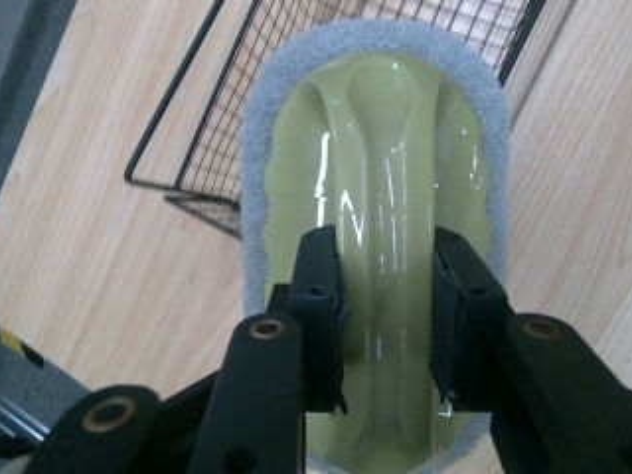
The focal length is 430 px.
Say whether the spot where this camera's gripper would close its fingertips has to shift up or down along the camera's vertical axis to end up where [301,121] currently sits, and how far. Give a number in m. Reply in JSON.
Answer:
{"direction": "up", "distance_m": 0.035}

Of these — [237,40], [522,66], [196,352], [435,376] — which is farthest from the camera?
[196,352]

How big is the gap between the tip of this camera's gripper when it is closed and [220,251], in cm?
24.2

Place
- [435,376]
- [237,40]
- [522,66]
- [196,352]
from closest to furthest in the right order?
[435,376]
[237,40]
[522,66]
[196,352]

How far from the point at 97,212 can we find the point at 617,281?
394mm

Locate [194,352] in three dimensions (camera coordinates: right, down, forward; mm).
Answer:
(-96, 92, 344)

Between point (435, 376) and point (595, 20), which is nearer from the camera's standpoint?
point (435, 376)

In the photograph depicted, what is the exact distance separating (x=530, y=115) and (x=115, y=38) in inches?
13.13

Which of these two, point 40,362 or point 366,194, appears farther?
point 40,362

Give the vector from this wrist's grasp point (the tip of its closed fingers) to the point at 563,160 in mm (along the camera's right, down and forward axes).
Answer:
(144, -56, 154)

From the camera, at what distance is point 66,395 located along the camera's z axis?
1151mm

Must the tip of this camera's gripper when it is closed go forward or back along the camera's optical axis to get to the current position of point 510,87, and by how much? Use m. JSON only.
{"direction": "forward", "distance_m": 0.163}

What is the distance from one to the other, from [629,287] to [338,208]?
10.03 inches

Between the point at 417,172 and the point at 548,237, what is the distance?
0.22m

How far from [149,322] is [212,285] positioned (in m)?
0.07

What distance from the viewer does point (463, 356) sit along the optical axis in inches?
3.07

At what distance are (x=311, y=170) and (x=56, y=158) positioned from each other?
1.192 feet

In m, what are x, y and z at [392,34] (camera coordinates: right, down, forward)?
(0.020, -0.054, 0.114)

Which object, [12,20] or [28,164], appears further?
[12,20]

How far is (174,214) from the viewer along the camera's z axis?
350 millimetres

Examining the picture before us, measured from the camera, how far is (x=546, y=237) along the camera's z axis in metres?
0.27

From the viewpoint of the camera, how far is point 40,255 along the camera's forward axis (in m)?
0.39

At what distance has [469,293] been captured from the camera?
7.5 centimetres

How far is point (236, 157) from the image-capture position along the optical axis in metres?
0.33

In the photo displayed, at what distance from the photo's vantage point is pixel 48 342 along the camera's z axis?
388mm

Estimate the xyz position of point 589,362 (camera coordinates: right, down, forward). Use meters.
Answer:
(0.041, 0.019, 0.062)

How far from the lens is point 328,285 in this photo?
0.08m
